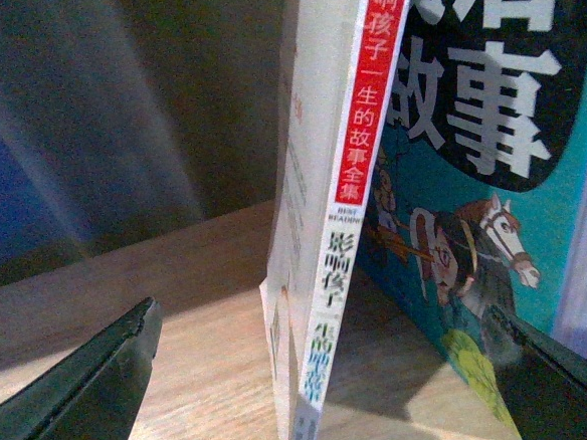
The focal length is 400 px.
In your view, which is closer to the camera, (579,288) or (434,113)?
(579,288)

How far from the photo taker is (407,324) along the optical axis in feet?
0.766

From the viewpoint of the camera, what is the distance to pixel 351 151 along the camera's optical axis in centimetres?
8.4

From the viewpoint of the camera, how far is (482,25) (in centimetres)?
11.3

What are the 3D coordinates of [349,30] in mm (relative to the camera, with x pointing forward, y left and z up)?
(77, -11, 36)

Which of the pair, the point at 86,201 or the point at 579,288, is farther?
the point at 86,201

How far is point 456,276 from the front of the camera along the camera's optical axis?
0.169 m

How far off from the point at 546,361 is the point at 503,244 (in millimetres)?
62

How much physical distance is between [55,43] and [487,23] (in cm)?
38.8

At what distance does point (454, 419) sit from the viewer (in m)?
0.182

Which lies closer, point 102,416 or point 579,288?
point 102,416

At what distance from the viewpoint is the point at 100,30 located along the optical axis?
0.368 m

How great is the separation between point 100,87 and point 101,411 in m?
0.391

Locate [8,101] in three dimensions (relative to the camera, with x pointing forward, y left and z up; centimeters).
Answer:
(37.9, 27.4, 11.4)

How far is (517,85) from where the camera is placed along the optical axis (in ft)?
0.357

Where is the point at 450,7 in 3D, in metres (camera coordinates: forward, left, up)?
(0.122, -0.047, 0.063)

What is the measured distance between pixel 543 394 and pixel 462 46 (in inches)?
3.80

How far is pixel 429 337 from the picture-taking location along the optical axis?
21.8cm

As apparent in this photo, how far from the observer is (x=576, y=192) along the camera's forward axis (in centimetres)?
10.3

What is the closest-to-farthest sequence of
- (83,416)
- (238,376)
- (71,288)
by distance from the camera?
(83,416)
(238,376)
(71,288)

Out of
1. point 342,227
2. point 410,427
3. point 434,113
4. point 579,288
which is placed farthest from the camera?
point 410,427

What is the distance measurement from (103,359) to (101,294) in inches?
11.80

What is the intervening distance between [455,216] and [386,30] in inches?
3.86
